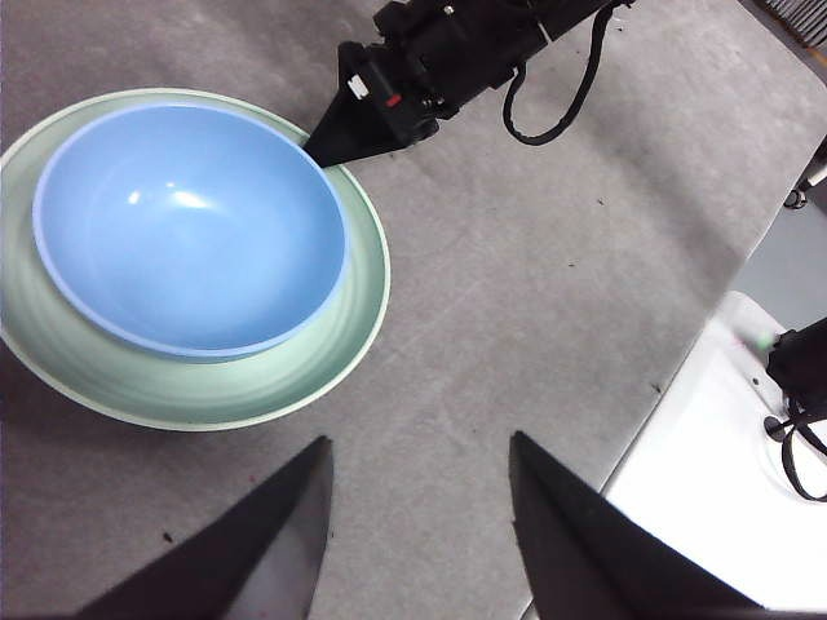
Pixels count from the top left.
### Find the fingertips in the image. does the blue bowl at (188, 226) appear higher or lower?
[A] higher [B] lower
A

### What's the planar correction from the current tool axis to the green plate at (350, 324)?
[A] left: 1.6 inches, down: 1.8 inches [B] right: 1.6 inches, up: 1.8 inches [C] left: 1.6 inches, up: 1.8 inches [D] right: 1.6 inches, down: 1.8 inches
A

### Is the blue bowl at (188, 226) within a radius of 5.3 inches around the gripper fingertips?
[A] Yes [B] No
B

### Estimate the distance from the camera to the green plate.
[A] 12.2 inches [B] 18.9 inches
A

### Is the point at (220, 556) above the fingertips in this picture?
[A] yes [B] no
B

